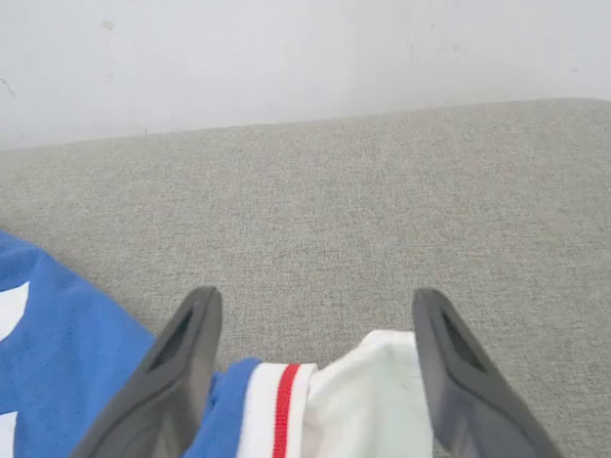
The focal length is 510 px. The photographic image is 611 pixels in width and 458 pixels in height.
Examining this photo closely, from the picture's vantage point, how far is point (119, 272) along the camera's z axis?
0.262 meters

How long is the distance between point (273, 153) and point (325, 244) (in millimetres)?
109

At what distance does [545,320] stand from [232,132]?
26.3cm

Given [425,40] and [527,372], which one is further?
[425,40]

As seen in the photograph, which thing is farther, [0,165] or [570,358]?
[0,165]

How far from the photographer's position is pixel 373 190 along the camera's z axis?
0.297m

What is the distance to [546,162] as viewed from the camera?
30.7cm

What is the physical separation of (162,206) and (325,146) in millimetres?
117

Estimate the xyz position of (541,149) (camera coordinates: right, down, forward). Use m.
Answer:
(0.151, -0.051, 0.319)

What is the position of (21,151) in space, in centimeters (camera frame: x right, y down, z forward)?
(-22.2, -6.1, 39.7)

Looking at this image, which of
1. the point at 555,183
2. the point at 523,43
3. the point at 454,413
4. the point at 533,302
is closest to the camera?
the point at 454,413

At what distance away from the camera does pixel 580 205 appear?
0.892 feet

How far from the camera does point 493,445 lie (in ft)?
0.231

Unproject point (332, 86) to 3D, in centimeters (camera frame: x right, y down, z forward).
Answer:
(2.6, -13.9, 49.6)

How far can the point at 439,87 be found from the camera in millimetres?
494

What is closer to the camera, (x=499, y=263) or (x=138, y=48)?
(x=499, y=263)

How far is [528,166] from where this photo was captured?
11.98 inches

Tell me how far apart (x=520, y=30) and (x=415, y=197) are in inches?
10.51

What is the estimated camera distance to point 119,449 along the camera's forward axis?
7.3cm

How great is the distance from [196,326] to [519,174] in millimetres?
255

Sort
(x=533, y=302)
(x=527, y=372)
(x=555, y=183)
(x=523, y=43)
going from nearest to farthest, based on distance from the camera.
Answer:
(x=527, y=372) → (x=533, y=302) → (x=555, y=183) → (x=523, y=43)

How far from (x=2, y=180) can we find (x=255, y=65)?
0.241 m

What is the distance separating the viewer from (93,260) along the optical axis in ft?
0.887
